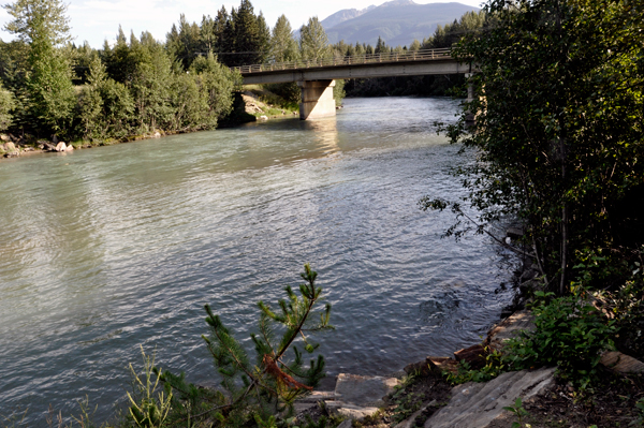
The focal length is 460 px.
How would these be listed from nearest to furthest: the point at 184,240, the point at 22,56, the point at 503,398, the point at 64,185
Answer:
the point at 503,398, the point at 184,240, the point at 64,185, the point at 22,56

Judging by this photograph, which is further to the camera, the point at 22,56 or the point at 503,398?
the point at 22,56

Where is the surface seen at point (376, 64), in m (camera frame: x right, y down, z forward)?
(7.03, -19.35, 59.78)

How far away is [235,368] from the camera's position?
558 cm

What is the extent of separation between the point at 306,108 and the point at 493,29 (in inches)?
2501

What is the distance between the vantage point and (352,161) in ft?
105

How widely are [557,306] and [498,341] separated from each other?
1.67 metres

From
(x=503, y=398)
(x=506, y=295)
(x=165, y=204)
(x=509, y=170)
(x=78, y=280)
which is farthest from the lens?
(x=165, y=204)

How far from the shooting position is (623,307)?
235 inches

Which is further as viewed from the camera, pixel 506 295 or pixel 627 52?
pixel 506 295

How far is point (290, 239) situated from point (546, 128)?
10.5 m

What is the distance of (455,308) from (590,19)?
254 inches

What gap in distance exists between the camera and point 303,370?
6082 millimetres

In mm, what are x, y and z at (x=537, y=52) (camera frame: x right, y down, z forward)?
(3702, -2788, 7930)

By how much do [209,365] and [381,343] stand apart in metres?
3.50

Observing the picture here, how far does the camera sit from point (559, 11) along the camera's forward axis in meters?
7.67

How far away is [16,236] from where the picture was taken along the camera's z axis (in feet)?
61.9

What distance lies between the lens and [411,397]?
6.64 metres

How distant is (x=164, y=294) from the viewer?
491 inches

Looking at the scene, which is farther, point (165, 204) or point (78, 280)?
point (165, 204)

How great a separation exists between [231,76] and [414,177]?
54.2 metres

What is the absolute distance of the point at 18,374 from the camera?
9227 millimetres

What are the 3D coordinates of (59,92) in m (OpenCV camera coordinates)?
(-28.95, -13.38, 50.84)
